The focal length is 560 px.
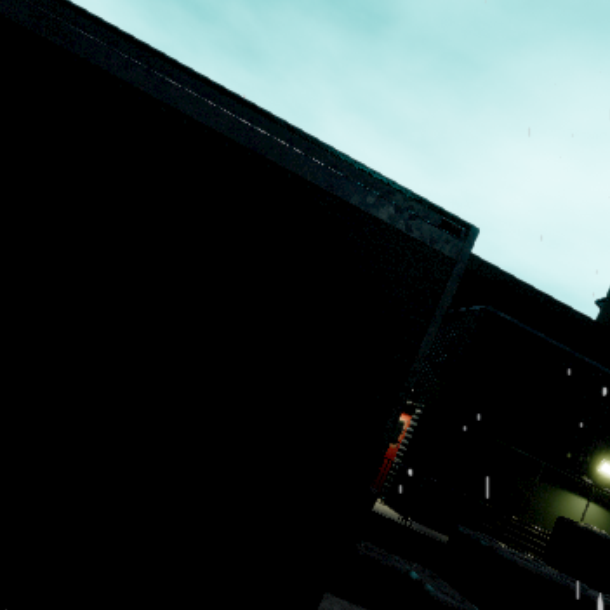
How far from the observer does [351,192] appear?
3022 millimetres

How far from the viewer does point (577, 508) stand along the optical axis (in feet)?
44.7

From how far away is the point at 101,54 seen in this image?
8.97 ft

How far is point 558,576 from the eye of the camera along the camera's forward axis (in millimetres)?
9569

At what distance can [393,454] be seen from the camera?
14389 millimetres

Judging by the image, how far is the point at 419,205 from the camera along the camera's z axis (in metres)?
3.17
